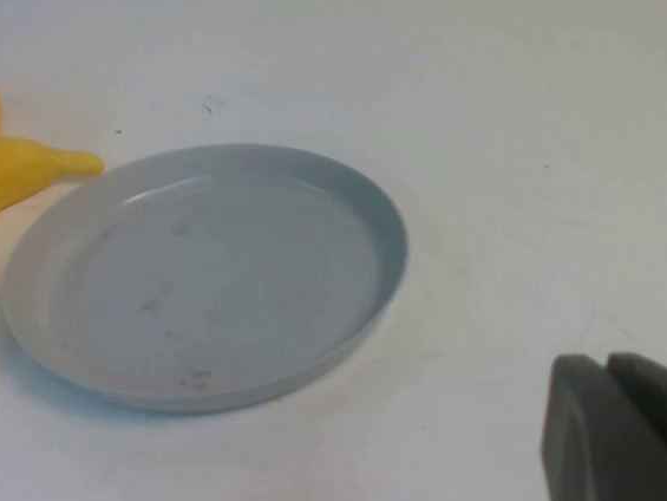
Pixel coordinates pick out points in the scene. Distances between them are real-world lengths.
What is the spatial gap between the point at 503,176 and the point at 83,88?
0.286m

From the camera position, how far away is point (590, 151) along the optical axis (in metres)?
0.423

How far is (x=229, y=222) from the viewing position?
36.8 cm

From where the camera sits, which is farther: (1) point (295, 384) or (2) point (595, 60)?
(2) point (595, 60)

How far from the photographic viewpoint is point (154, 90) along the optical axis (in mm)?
483

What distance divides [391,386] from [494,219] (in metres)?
0.128

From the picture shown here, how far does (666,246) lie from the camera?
356 mm

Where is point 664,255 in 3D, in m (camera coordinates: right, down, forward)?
(0.160, 0.003, 0.350)

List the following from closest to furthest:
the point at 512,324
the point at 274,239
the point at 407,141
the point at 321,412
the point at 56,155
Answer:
1. the point at 321,412
2. the point at 512,324
3. the point at 274,239
4. the point at 56,155
5. the point at 407,141

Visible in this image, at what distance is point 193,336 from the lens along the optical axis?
306 mm

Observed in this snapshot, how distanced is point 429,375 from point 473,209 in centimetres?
12.0

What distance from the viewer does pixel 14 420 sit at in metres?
0.274

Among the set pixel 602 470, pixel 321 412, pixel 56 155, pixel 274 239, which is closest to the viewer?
pixel 602 470

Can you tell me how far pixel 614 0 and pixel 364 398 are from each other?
47.6cm

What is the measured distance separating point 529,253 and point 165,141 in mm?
225

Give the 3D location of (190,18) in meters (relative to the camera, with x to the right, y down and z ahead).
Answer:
(-0.115, -0.186, 0.578)

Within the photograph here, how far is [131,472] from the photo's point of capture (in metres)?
0.256

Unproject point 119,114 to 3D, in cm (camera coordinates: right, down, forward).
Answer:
(-13.7, -8.7, 45.8)

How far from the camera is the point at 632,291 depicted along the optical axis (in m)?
0.330

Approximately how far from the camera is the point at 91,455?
261 mm

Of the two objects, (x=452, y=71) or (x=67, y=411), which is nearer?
(x=67, y=411)

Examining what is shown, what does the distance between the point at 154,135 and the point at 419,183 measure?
0.167 m
